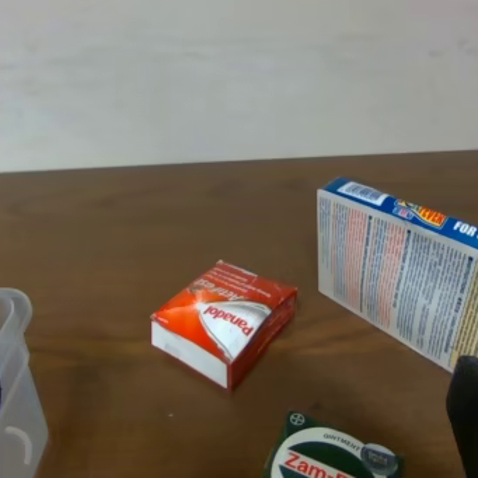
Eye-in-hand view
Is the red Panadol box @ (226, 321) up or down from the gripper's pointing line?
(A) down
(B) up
A
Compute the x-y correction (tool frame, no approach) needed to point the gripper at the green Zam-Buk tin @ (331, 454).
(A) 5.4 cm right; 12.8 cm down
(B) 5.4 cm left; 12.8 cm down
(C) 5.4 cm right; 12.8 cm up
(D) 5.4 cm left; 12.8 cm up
A
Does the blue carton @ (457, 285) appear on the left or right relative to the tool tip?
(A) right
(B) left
A
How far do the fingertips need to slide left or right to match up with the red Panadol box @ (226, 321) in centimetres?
0.1 cm right
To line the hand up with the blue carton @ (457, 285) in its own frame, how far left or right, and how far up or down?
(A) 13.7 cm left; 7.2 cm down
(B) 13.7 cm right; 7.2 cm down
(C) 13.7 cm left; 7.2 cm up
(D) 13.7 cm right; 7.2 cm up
B
